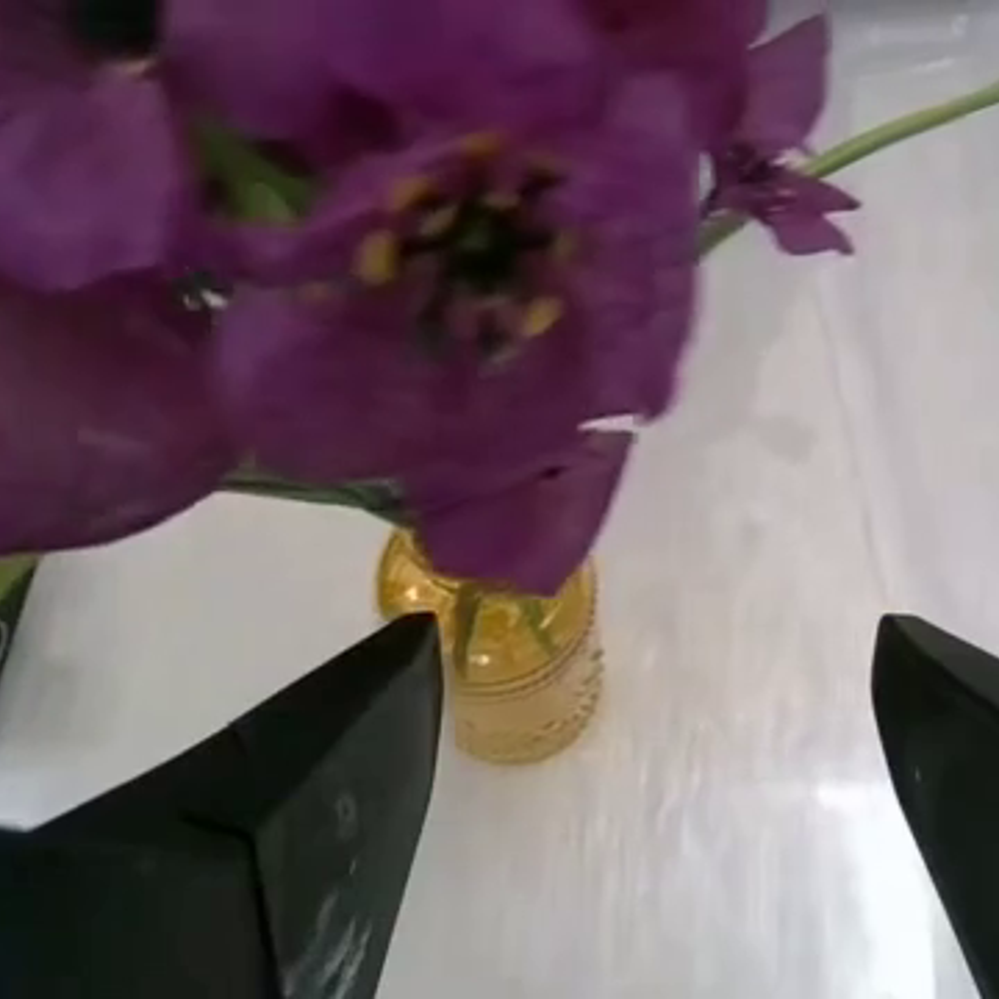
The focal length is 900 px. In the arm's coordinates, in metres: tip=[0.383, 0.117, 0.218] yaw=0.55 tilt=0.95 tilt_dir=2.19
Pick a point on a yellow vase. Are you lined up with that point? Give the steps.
Yellow vase: at (525, 684)
Spot straight below the gripper: (663, 657)
Gap right in the image ≈ -0.039 m
Gap up in the image ≈ 0.053 m, after correcting for the viewing angle (in raw pixels, the point is below the landing spot)
Image right, in the arm's axes = (cos(yaw), sin(yaw)) = (cos(0.55), sin(0.55)) = (0.853, 0.523)
Image up, in the arm's axes = (-sin(yaw), cos(yaw)) = (-0.523, 0.853)
Move = gap right * image right + gap up * image up = -0.039 * (0.853, 0.523) + 0.053 * (-0.523, 0.853) = (-0.061, 0.025) m
Goal = tip + move = (0.383, 0.117) + (-0.061, 0.025) = (0.322, 0.142) m
Distance to move = sqrt((-0.061)^2 + 0.025^2) = 0.066 m
Lined up (within 0.02 m)? 0.066 >= 0.02, so no
